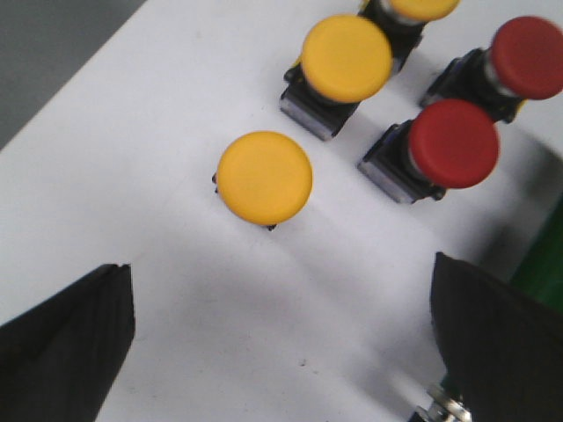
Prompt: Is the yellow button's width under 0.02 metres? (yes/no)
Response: no

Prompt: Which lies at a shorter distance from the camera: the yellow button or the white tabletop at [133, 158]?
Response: yellow button

